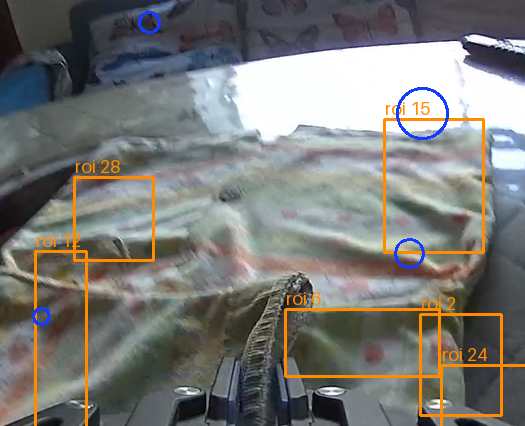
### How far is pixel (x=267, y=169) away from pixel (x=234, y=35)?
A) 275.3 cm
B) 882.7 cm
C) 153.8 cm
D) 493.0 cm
C

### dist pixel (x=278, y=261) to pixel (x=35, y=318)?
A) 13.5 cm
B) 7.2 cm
A

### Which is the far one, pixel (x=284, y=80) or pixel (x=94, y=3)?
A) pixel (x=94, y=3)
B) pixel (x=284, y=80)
A

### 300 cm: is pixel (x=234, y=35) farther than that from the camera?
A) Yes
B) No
B

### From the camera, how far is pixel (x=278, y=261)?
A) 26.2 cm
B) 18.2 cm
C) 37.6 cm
A

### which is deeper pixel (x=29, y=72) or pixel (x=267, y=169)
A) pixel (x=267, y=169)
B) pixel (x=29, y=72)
B

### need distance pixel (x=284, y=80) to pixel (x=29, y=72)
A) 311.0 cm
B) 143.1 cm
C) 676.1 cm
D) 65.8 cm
B

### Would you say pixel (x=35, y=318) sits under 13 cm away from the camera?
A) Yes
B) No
B

